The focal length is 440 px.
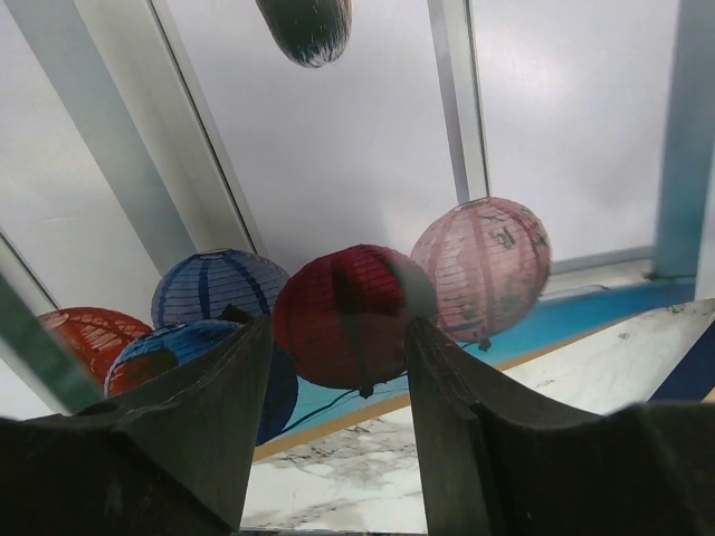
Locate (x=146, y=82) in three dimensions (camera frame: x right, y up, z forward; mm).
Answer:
(-54, 48, 109)

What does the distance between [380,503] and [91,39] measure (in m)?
0.223

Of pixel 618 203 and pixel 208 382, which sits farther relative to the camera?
pixel 618 203

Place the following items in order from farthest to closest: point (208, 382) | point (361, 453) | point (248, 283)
point (361, 453)
point (248, 283)
point (208, 382)

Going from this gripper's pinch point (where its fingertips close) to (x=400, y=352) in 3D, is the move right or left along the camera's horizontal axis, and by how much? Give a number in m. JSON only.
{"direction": "right", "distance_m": 0.022}

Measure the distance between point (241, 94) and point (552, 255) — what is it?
0.122 meters

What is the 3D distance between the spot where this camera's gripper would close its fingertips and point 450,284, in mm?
44

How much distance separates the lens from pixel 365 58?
0.118m

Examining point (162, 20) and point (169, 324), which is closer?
point (162, 20)

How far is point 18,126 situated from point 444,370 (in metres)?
0.119

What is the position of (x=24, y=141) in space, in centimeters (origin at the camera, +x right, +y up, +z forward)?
(-8.5, 3.3, 10.9)

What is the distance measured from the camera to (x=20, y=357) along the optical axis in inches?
5.34

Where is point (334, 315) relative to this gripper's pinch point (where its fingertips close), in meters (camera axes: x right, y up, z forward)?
(-0.003, 0.004, 0.005)

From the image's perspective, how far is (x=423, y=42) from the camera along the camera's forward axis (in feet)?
0.393

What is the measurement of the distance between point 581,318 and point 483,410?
133mm

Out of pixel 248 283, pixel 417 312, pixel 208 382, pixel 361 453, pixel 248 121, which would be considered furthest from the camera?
pixel 361 453

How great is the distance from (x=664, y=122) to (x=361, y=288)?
11.9cm

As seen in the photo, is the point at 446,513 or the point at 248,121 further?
the point at 248,121

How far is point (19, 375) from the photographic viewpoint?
13.8 centimetres

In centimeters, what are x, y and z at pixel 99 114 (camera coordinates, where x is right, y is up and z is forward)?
(-6.6, 4.0, 11.0)

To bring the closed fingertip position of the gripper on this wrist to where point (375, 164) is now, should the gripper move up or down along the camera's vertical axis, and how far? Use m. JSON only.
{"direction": "up", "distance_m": 0.052}

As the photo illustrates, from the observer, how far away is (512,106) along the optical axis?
5.28 inches

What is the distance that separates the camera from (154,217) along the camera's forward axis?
0.410ft

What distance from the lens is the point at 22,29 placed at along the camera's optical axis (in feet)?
0.323

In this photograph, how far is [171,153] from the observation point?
4.65 inches

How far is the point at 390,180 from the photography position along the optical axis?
0.448 ft
